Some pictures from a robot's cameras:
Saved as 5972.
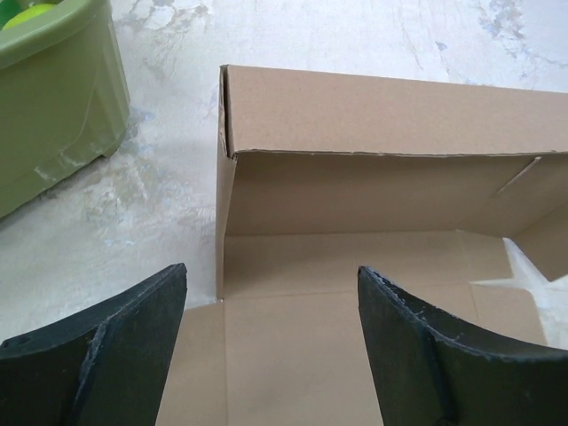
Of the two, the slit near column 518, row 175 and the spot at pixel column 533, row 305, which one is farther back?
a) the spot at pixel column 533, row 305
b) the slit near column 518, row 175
a
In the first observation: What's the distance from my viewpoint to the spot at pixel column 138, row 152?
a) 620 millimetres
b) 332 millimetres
b
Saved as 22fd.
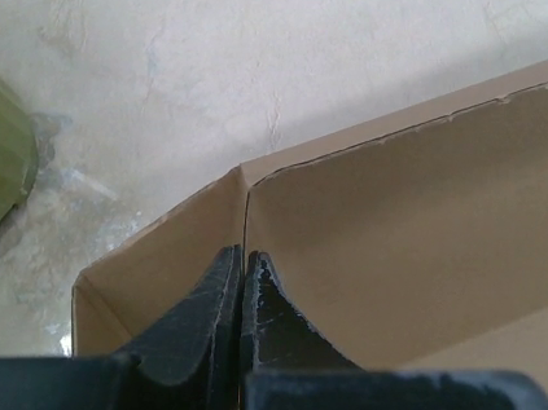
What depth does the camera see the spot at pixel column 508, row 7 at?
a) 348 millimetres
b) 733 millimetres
a
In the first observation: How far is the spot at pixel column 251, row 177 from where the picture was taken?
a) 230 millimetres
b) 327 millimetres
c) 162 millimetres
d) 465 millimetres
a
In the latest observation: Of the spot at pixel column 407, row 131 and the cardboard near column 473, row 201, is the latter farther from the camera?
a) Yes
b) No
a
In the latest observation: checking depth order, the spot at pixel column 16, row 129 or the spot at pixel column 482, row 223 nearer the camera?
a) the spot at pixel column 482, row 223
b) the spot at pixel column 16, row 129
a
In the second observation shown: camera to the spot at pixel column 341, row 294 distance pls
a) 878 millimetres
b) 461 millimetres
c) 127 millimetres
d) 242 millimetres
d
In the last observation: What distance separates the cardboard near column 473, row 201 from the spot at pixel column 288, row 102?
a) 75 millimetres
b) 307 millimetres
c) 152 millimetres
c
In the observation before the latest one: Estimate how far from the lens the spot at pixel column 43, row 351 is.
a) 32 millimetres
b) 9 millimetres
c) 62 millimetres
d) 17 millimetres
c
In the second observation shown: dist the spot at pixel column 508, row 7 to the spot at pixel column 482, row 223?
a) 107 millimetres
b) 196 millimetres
b
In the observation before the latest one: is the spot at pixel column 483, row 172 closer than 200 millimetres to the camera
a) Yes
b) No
b
